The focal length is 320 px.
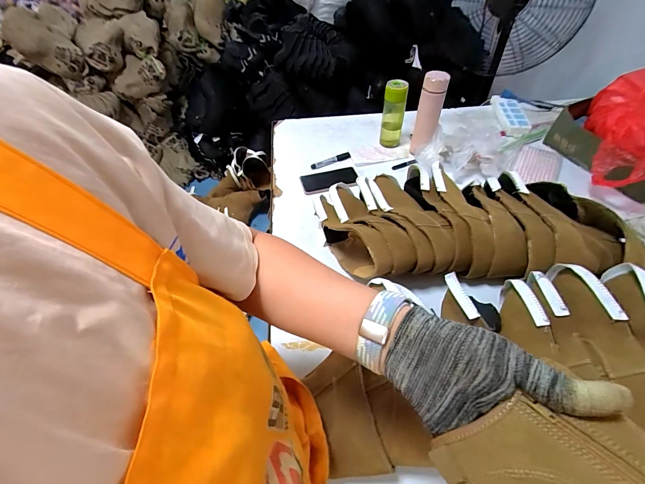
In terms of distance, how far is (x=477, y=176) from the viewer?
0.944 metres

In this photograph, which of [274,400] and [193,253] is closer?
[193,253]

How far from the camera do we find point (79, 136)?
0.173 meters

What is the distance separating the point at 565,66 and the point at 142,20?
2182 millimetres

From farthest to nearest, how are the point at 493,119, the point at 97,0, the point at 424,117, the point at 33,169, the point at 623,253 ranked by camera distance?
the point at 97,0 → the point at 493,119 → the point at 424,117 → the point at 623,253 → the point at 33,169

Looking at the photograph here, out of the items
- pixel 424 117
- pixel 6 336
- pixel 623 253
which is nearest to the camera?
pixel 6 336

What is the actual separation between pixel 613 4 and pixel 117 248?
164.4cm

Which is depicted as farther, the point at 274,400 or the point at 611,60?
the point at 611,60

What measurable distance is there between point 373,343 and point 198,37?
8.096 feet

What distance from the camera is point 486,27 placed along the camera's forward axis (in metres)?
1.546

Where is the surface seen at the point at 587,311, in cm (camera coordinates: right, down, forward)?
(42.0, 11.1, 51.1)

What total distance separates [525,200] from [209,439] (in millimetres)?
730

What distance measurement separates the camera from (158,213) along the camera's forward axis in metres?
0.209

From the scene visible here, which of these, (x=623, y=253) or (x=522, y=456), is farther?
(x=623, y=253)

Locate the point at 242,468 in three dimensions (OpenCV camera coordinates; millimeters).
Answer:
(-52, 147, 210)

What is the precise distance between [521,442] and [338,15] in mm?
2694

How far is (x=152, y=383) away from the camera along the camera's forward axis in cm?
16.7

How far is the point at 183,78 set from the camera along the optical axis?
82.73 inches

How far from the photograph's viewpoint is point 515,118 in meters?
1.126

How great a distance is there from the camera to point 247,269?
302 mm

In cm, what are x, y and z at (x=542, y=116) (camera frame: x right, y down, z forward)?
(82.7, -47.4, 121.4)

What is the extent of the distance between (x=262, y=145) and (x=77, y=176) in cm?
195.9

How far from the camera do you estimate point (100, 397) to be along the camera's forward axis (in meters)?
0.148
